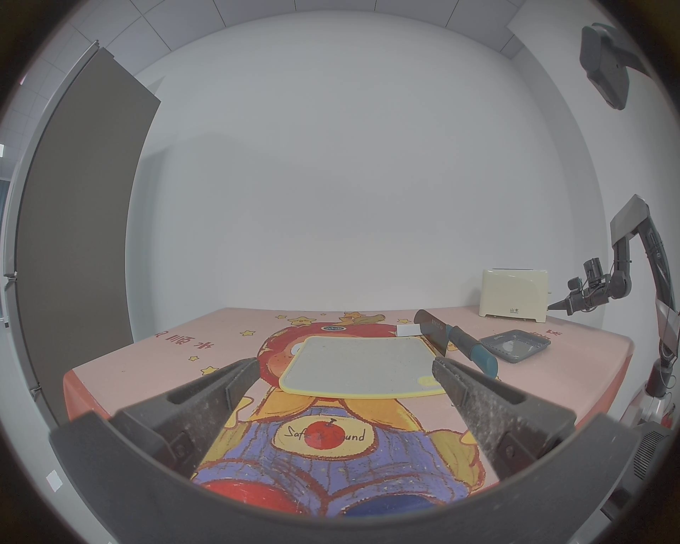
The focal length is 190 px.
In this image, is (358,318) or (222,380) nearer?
(222,380)

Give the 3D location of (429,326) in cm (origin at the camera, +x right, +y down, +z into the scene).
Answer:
(19.5, 12.0, 36.9)

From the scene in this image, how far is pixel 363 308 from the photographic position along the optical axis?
0.660m

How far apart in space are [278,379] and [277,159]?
0.742 m

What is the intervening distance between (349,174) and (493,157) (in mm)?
740

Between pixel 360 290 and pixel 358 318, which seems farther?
pixel 360 290

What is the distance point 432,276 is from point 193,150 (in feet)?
3.957

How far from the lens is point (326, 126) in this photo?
639 mm

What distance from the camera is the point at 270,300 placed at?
65.6 centimetres

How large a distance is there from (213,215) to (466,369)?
855 mm

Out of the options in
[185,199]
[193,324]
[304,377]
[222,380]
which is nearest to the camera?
[222,380]

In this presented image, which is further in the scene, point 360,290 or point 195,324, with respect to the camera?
point 360,290

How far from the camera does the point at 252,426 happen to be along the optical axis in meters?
0.149

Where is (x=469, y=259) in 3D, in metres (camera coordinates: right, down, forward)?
(0.535, -0.047, 0.663)

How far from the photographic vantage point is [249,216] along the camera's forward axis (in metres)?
0.647

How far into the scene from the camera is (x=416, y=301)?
663mm

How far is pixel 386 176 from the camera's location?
2.134 ft

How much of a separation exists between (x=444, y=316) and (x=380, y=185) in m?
0.520

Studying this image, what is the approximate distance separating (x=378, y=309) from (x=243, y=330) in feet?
1.482

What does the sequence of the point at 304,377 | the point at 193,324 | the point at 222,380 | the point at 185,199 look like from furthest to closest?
1. the point at 185,199
2. the point at 193,324
3. the point at 304,377
4. the point at 222,380

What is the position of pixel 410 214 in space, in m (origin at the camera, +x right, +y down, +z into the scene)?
(0.269, -0.214, 0.656)

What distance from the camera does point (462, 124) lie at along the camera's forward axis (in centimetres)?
63.9

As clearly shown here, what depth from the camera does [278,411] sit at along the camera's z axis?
0.180m
